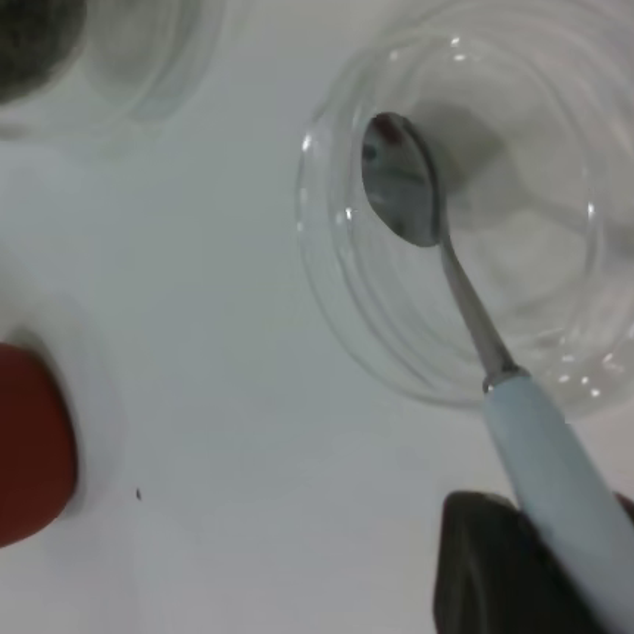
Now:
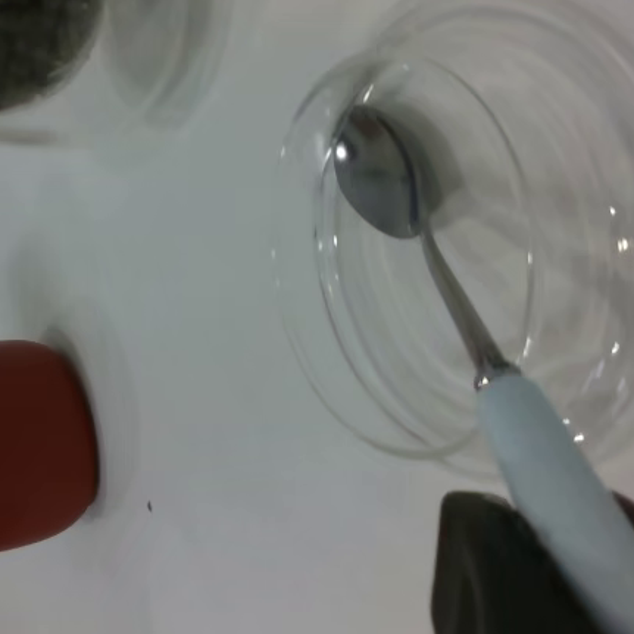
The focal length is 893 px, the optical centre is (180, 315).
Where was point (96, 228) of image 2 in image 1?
[70, 225]
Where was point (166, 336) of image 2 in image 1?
[154, 325]
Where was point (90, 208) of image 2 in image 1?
[63, 204]
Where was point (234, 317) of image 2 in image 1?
[231, 300]
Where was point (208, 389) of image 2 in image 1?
[203, 373]
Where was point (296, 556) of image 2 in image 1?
[304, 527]
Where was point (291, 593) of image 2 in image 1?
[300, 564]
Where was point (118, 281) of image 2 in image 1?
[97, 276]
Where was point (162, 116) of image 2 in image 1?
[146, 109]
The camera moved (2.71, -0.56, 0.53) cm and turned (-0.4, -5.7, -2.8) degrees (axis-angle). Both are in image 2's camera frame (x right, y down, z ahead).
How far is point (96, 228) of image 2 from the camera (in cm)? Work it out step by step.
In image 1: (70, 225)
Lens distortion: small
With the camera's turn undone = (70, 225) rotated by (0.4, 5.7, 2.8) degrees = (164, 216)
Shift in x = 164 - 96 = 68 px
Pixels from centre = 164 - 180 = -16 px
Depth = (focal length * move right - pixels from centre * move ahead) / shift = (893 * 2.71 - (-16) * 0.53) / 68 = (2420.03 - (-8.48)) / 68 = 2428.51 / 68 = 35.7 cm
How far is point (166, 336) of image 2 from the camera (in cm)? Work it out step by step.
In image 1: (154, 325)
Lens distortion: small
With the camera's turn undone = (154, 325) rotated by (0.4, 5.7, 2.8) degrees = (243, 320)
Shift in x = 243 - 166 = 77 px
Pixels from centre = 243 - 180 = 63 px
Depth = (focal length * move right - pixels from centre * move ahead) / shift = (893 * 2.71 - 63 * 0.53) / 77 = (2420.03 - 33.39) / 77 = 2386.64 / 77 = 31.0 cm
